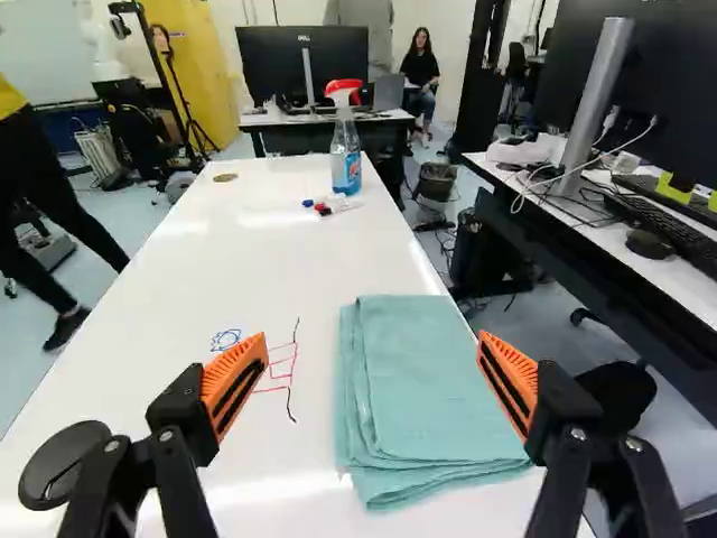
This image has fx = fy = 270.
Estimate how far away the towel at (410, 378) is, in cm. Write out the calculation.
Actual span ≈ 24.0 cm
Edge pixels: (387, 295), (441, 489)
Apparent span = √((441 − 387)² + (489 − 295)²) = 201 px
Depth = focal length × actual span ÷ apparent span = 270 × 24.0 ÷ 201 = 32.2 cm
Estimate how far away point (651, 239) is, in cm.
54.6
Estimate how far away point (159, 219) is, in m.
2.219
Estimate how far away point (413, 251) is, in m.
0.560
